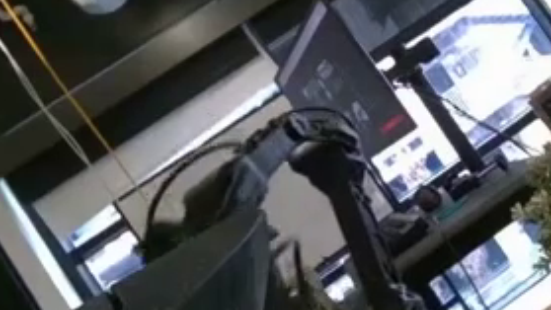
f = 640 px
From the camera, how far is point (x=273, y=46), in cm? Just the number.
363.5
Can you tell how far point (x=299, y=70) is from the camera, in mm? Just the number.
1519
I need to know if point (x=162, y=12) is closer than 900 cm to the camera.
Yes
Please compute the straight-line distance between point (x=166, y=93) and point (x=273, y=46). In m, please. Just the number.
0.646
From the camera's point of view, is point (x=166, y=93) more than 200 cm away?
Yes
